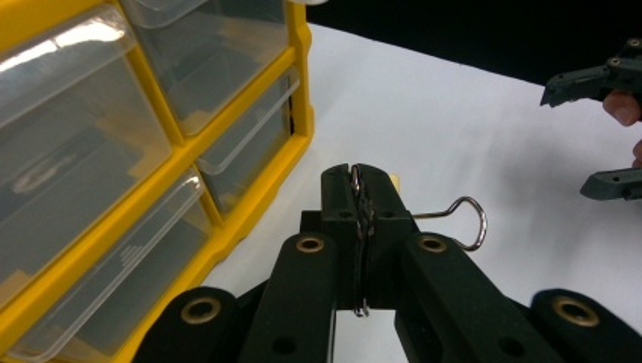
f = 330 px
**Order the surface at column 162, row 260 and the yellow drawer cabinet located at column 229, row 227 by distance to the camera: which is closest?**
the surface at column 162, row 260

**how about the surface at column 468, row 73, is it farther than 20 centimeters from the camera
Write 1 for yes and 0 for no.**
1

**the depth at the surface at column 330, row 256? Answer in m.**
about 0.071 meters

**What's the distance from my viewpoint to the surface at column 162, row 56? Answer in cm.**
about 15.3 centimeters

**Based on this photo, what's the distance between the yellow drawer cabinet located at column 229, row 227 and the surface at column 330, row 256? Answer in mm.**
about 209 millimeters

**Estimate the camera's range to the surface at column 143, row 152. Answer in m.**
about 0.166 meters

